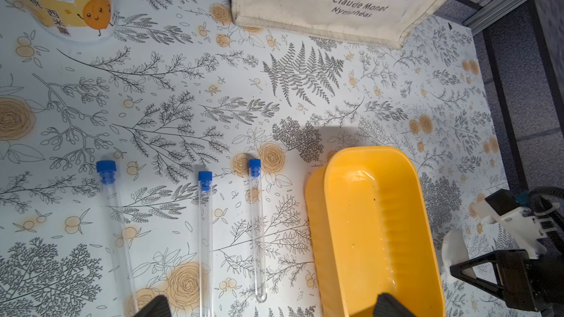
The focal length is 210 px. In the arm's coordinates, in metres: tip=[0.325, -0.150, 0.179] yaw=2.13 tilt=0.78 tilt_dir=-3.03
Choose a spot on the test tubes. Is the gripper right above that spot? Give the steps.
Test tubes: pixel (205, 250)
Where the gripper would land: (214, 261)
Gap right in the image ≈ -0.010 m
Gap up in the image ≈ 0.011 m
Image right, in the arm's axes = (cos(yaw), sin(yaw)) = (cos(2.13), sin(2.13)) = (-0.531, 0.848)
Image up, in the arm's axes = (-sin(yaw), cos(yaw)) = (-0.848, -0.531)
Move = gap right × image right + gap up × image up = -0.010 × (-0.531, 0.848) + 0.011 × (-0.848, -0.531) = (-0.004, -0.014) m
New position = tip + move = (0.325, -0.150) + (-0.004, -0.014) = (0.321, -0.164) m
Distance to move = √((-0.004)² + (-0.014)²) = 0.015 m
Lined up (within 0.02 m)? 0.015 < 0.02, so yes
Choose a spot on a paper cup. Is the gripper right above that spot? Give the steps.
Paper cup: pixel (73, 15)
Where the gripper would land: (214, 261)
Gap right in the image ≈ -0.145 m
Gap up in the image ≈ 0.212 m
Image right, in the arm's axes = (cos(yaw), sin(yaw)) = (cos(2.13), sin(2.13)) = (-0.531, 0.848)
Image up, in the arm's axes = (-sin(yaw), cos(yaw)) = (-0.848, -0.531)
Move = gap right × image right + gap up × image up = -0.145 × (-0.531, 0.848) + 0.212 × (-0.848, -0.531) = (-0.103, -0.236) m
New position = tip + move = (0.325, -0.150) + (-0.103, -0.236) = (0.222, -0.386) m
Distance to move = √((-0.103)² + (-0.236)²) = 0.257 m
Lined up (within 0.02 m)? 0.257 ≥ 0.02, so no
